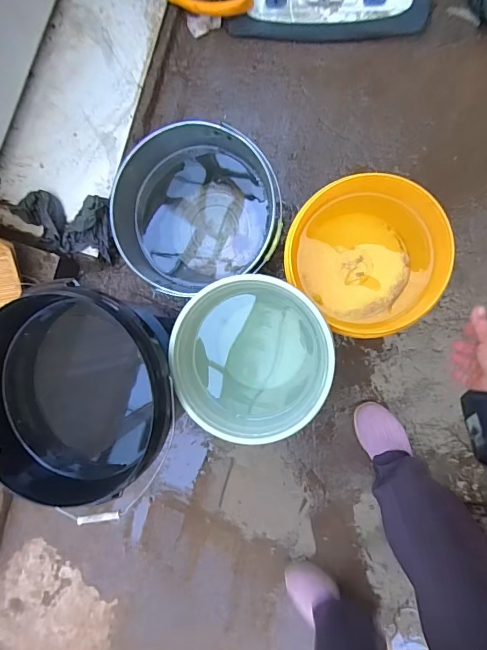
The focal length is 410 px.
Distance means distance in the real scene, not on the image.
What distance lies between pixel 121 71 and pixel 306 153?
0.45m

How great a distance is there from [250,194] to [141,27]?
454 millimetres

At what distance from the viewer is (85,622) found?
106.1cm

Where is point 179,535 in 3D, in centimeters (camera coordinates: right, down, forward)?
(-15.4, 50.7, 99.5)

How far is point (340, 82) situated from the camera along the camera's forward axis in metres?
0.92

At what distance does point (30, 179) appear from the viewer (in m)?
0.95

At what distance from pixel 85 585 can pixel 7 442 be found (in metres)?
0.60

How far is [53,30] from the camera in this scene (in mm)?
937

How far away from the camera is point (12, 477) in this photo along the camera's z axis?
0.65 m

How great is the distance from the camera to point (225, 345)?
0.88 meters

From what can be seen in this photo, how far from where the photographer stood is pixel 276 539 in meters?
0.97

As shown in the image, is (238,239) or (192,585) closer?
(238,239)

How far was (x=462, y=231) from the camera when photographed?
89.1 centimetres

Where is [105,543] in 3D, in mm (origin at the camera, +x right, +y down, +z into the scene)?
(-345, 546, 1031)

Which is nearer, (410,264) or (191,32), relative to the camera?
(410,264)

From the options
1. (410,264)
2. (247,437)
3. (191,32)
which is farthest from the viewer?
(191,32)

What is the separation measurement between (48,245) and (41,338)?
252 millimetres

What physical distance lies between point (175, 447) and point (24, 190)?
2.283ft

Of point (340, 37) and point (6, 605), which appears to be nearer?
point (340, 37)

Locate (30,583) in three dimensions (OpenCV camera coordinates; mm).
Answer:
(-561, 678, 1084)

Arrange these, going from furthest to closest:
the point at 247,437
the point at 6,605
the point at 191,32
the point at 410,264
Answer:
the point at 6,605, the point at 191,32, the point at 410,264, the point at 247,437

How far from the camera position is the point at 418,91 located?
891 millimetres

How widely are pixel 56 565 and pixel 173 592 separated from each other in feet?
1.05
